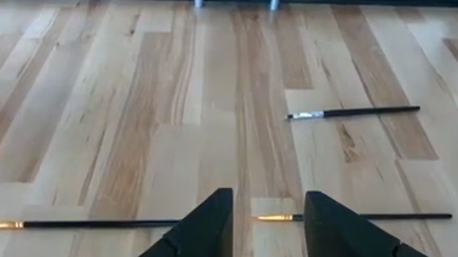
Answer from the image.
A scanner reads this picture one horizontal line at a time, beginning with the top line. Which of the thin black paintbrush @ (381, 110) or the thin dark-handled paintbrush @ (388, 216) does it reach first? Return JSON. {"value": "the thin black paintbrush"}
If this photo were printed across a two-page spread, which page would the thin black paintbrush @ (381, 110) be on, right or left? Return JSON. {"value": "right"}
